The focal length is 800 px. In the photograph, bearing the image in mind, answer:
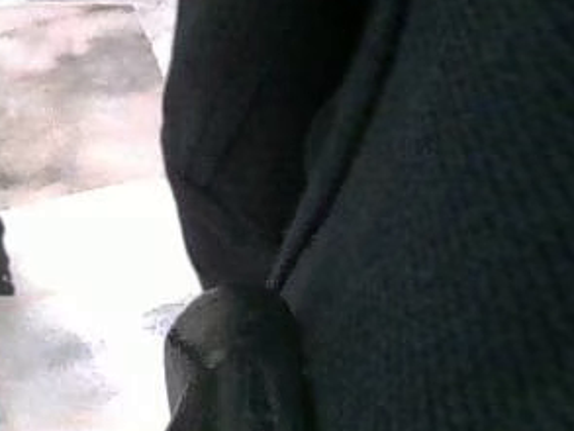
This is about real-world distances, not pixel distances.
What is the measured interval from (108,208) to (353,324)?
0.865 metres

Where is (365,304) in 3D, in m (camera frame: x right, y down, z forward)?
(0.006, 0.007, 0.067)

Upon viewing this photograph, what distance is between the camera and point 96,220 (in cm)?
89.8

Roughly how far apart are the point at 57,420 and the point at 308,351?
0.765 meters

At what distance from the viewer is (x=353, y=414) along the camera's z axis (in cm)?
6.2

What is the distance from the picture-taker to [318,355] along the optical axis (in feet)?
0.230

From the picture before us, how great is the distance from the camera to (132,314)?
83.2 centimetres

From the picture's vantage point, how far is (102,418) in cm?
77.3

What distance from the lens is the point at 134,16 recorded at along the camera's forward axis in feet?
3.508

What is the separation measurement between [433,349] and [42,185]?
0.925 metres

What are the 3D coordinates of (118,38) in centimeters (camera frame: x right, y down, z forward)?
(-22.6, -23.7, 104.9)

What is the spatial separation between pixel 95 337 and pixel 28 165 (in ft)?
0.840

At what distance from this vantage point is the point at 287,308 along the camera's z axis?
0.250 ft

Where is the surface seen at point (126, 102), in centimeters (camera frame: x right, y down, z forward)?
(-20.3, -14.2, 98.8)

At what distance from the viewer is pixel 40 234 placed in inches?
35.16

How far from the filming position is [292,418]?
0.205 feet
